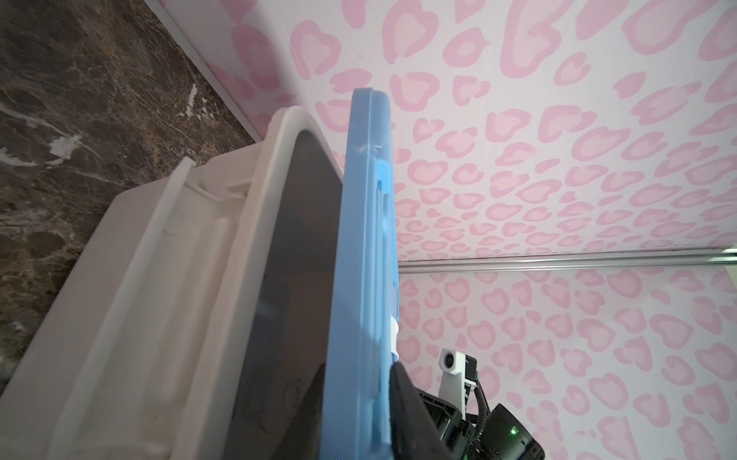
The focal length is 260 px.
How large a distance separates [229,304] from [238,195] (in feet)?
0.169

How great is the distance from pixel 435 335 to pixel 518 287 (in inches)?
10.63

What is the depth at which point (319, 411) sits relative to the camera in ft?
0.230

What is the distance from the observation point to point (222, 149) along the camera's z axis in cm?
31.9

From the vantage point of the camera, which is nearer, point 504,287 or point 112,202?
point 112,202

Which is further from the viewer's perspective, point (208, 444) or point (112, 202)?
point (112, 202)

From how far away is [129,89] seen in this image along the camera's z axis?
0.224 metres

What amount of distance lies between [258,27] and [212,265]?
296 mm

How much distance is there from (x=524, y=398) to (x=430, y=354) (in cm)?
23.4

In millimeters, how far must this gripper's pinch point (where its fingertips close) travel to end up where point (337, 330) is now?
26

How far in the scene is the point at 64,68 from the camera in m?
0.184

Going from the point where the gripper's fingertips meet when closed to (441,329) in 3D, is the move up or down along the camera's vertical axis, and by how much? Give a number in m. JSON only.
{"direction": "down", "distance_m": 0.221}

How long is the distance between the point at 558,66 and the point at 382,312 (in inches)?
15.02

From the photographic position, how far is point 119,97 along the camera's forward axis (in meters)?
0.215

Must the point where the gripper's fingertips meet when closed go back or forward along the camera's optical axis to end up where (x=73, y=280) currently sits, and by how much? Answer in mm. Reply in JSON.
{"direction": "forward", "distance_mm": 72}

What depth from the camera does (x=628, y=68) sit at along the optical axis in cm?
31.3

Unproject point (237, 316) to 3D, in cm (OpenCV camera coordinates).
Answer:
(-4.5, 3.0, 9.5)

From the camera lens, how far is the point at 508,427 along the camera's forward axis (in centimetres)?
35.8

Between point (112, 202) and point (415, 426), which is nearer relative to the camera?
point (415, 426)

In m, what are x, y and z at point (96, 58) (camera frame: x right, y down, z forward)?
(-0.206, -0.126, 0.203)

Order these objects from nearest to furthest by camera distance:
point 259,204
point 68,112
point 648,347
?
point 259,204, point 68,112, point 648,347

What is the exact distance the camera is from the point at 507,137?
1.331ft

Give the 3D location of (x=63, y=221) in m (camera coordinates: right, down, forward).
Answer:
(-0.203, -0.005, 0.178)

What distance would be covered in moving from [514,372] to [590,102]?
1.971ft

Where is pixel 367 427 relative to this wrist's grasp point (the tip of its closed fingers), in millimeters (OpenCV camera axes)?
(3, 0, -23)

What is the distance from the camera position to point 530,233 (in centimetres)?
64.1

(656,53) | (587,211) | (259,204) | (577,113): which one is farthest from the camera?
(587,211)
